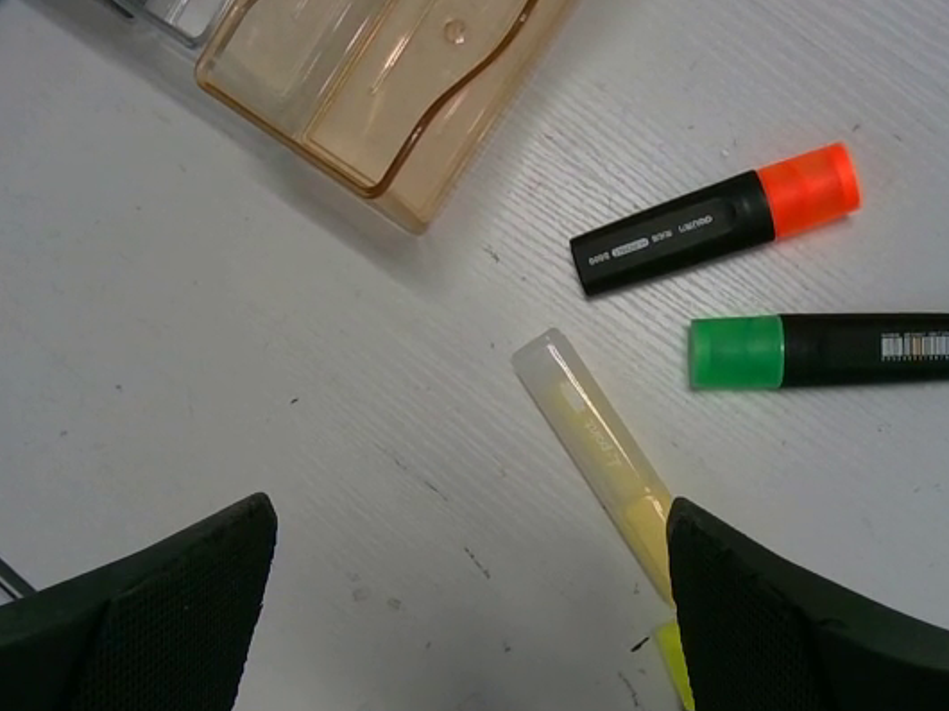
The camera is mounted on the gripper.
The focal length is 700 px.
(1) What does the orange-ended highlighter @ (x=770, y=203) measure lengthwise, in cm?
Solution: approximately 10.4 centimetres
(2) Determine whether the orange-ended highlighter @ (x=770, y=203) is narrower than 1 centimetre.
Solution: no
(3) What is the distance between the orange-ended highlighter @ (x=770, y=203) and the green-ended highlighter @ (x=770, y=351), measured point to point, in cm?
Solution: approximately 5.4 centimetres
